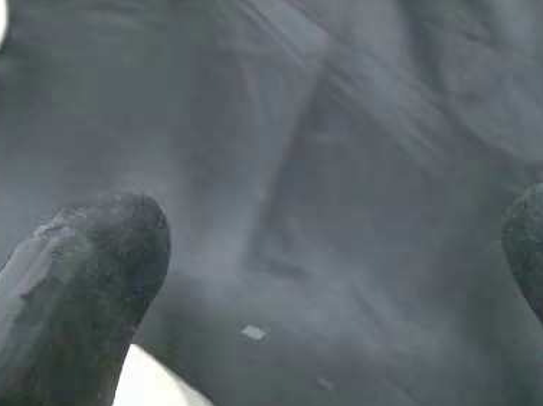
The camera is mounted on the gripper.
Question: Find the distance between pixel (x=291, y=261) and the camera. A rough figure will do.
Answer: Roughly 0.17 meters.

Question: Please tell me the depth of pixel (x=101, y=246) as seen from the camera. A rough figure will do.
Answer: It's roughly 0.08 meters from the lens.

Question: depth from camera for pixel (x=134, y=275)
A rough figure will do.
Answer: About 0.09 meters.

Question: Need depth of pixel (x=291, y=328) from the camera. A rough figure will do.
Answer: Depth: 0.16 meters.

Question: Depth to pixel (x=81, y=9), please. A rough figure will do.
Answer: It's roughly 0.22 meters from the lens.

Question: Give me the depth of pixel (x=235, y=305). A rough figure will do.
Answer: I'd say 0.16 meters.

